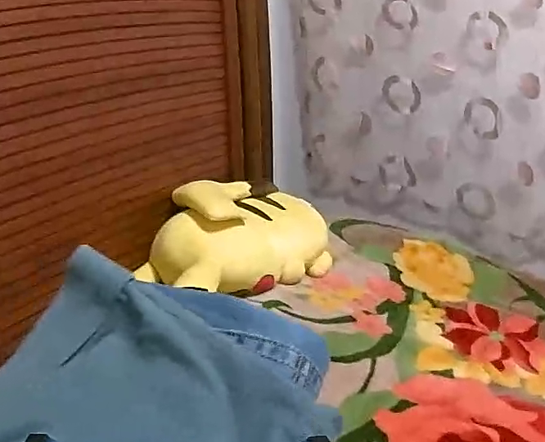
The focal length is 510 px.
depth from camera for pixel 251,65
Approx. 134.1 cm.

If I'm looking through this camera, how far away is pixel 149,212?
Approx. 105.8 cm.

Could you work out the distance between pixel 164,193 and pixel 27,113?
Approx. 38.7 cm.

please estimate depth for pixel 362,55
Approx. 177.9 cm.

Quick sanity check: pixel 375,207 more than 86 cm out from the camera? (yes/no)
Yes.

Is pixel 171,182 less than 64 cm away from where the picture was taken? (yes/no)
No.

